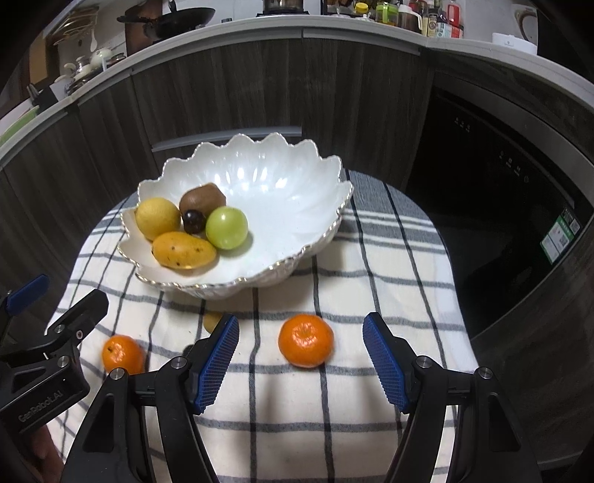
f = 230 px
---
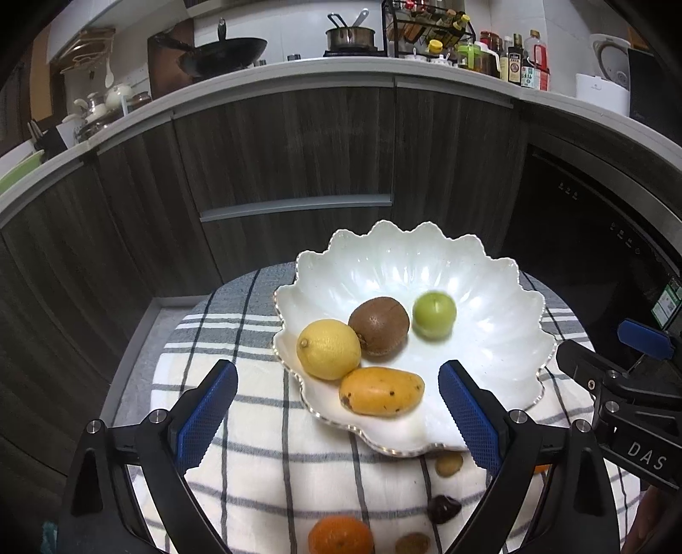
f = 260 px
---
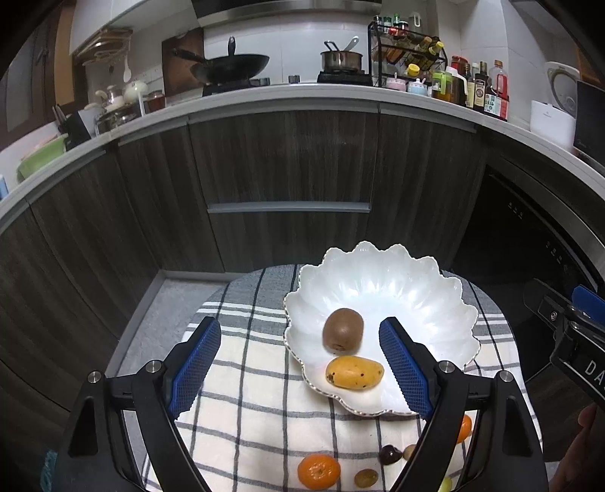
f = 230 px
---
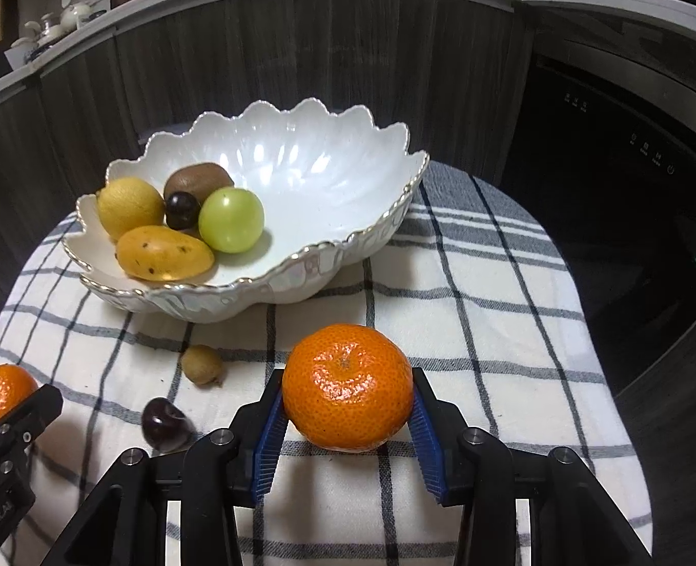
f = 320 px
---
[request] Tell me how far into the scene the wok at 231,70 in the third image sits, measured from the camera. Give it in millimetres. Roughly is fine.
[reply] 638 millimetres
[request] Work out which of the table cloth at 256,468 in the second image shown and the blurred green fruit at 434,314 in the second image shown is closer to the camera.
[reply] the table cloth
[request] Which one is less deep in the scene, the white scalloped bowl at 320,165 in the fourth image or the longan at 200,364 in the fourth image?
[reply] the longan
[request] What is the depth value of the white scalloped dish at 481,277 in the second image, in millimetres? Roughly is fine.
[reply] 299 millimetres
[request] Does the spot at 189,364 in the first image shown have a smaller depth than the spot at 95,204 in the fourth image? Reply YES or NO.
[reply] YES
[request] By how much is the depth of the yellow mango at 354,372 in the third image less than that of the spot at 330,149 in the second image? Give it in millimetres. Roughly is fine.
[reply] 371 millimetres
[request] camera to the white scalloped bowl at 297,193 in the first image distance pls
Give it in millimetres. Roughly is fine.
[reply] 316 millimetres
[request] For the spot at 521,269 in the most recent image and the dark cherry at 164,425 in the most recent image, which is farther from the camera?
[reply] the spot at 521,269 in the most recent image
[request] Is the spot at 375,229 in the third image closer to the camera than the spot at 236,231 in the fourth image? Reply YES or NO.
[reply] NO
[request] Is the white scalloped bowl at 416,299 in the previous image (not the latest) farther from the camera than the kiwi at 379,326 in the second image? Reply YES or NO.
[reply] YES
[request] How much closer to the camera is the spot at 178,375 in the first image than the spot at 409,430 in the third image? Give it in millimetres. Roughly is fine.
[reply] 150 millimetres
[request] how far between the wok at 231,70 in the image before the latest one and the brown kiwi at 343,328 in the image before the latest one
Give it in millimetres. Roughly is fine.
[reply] 921 millimetres
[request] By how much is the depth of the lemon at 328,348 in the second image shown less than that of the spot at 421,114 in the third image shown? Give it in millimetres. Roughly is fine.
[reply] 330 millimetres
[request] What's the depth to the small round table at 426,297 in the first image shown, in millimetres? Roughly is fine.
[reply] 227 millimetres
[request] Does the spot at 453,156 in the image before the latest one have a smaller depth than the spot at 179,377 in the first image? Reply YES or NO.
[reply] NO
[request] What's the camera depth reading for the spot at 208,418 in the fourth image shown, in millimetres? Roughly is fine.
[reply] 150 millimetres
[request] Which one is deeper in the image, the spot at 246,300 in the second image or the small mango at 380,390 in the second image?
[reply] the spot at 246,300 in the second image
